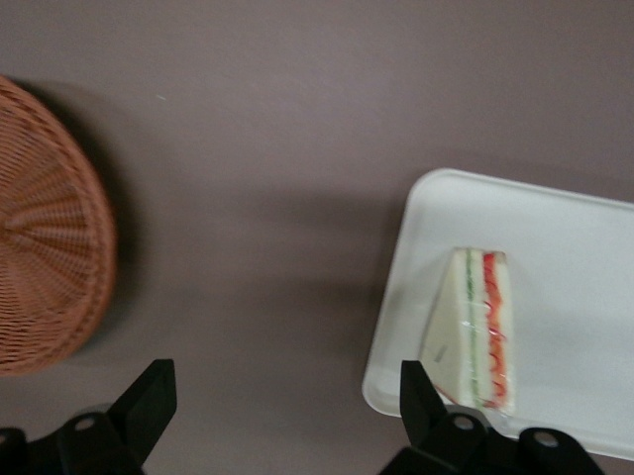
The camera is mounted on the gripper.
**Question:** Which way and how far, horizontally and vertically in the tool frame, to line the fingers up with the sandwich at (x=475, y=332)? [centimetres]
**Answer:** Right 14.3 cm / down 4.8 cm

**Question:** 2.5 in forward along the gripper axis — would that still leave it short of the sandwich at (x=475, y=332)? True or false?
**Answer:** True

